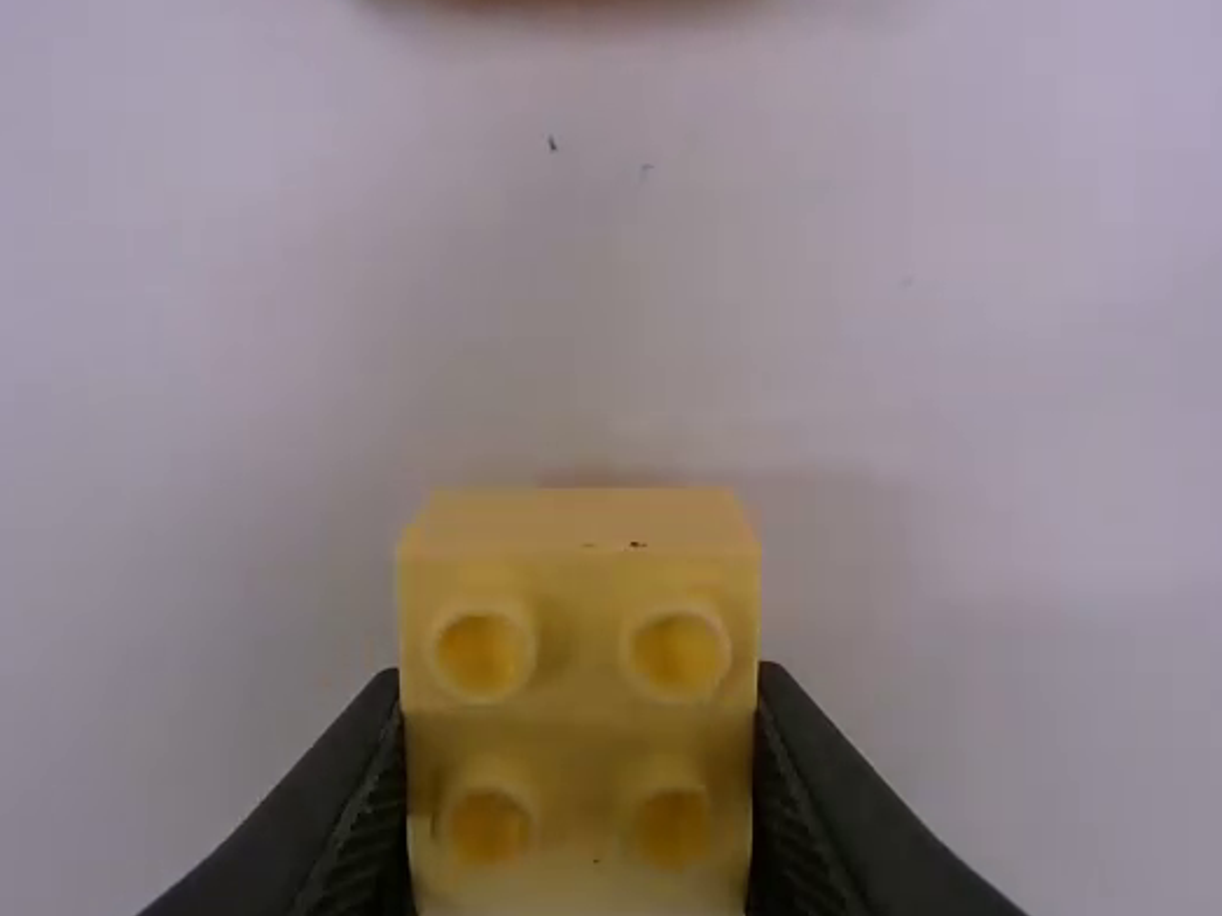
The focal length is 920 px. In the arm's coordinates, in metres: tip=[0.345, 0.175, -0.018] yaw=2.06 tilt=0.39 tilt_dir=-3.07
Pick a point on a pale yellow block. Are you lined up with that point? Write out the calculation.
Pale yellow block: pixel (580, 751)
Going straight down, the gripper lands at: (584, 720)
Offset right in the image ≈ -0.002 m
Offset up in the image ≈ 0.005 m (measured parallel to the ground, though from here the point appears below the landing spot)
Image right, in the arm's axes = (cos(yaw), sin(yaw)) = (cos(2.06), sin(2.06)) = (-0.470, 0.883)
Image up, in the arm's axes = (-sin(yaw), cos(yaw)) = (-0.883, -0.470)
Move = offset right · image right + offset up · image up = -0.002 · (-0.470, 0.883) + 0.005 · (-0.883, -0.470) = (-0.003, -0.004) m
Goal = tip + move = (0.345, 0.175) + (-0.003, -0.004) = (0.342, 0.171) m
Distance to move = √((-0.003)² + (-0.004)²) = 0.005 m
Lined up (within 0.02 m)? 0.005 < 0.02, so yes
